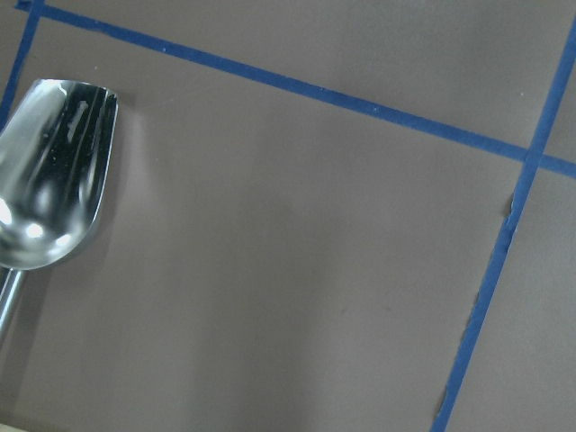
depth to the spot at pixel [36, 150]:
0.304 m.
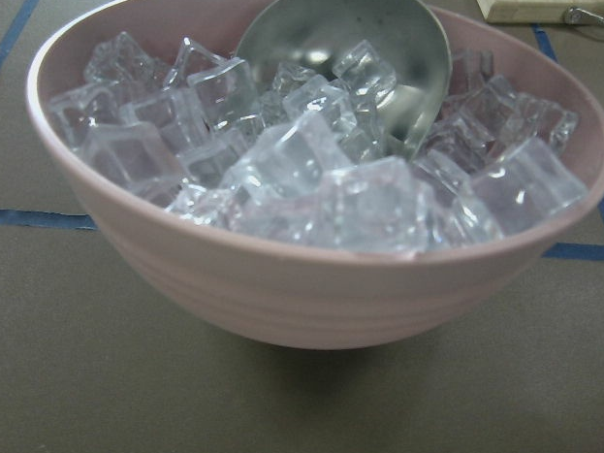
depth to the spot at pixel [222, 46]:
0.226 m.
